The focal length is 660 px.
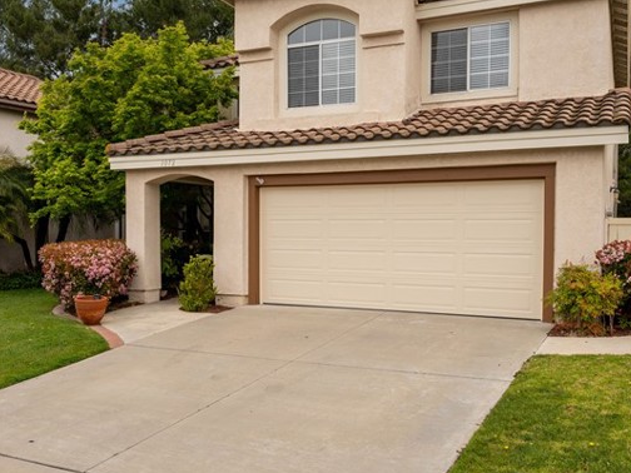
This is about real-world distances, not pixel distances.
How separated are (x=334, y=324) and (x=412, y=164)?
122 inches

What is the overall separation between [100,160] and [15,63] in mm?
24239

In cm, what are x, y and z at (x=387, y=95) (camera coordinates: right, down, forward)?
(140, -272, 1288)

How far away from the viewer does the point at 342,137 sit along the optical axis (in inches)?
462

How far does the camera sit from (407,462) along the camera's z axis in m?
5.34

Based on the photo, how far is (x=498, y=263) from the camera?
11123mm

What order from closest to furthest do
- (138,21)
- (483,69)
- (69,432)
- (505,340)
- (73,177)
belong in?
(69,432) < (505,340) < (483,69) < (73,177) < (138,21)

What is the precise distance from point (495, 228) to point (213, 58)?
35.8 ft

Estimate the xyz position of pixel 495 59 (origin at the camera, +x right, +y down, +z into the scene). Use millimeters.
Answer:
(3529, -3470, 13066)

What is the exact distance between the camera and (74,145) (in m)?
16.4

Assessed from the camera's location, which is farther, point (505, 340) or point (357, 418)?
point (505, 340)

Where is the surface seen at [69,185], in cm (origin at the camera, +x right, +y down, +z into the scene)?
(-597, -122, 1617)

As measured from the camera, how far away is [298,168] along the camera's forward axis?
12.5 meters

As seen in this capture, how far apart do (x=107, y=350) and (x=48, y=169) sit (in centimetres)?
872

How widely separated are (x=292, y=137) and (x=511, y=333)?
5285 mm

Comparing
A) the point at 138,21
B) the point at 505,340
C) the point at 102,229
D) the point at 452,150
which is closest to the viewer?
the point at 505,340

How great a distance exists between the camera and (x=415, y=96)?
43.3 feet

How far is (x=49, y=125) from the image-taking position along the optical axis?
1710cm

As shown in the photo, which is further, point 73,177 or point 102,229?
point 102,229

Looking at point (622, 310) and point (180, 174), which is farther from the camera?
point (180, 174)

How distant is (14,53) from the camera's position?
120 feet

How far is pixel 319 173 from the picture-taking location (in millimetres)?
12408

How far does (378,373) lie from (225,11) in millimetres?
24653
